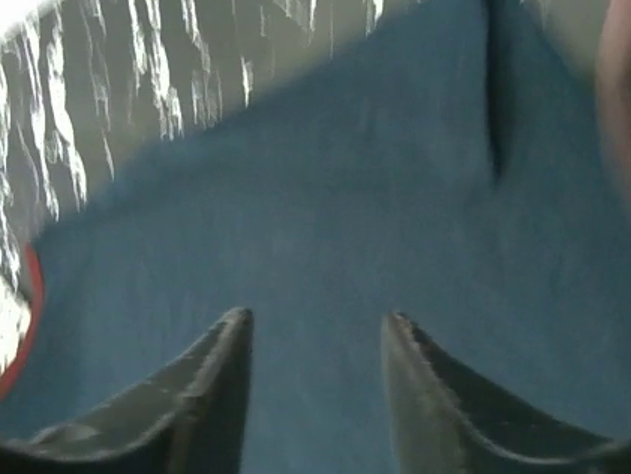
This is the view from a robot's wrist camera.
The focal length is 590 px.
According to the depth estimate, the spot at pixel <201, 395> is 90 millimetres from the camera.
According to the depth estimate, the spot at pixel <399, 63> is 288 millimetres from the camera.
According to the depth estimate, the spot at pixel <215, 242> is 387 millimetres from the camera.
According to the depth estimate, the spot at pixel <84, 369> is 507 millimetres from the camera.
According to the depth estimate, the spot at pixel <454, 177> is 277 millimetres from the camera.
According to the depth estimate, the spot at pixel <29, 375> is 574 millimetres from the camera.
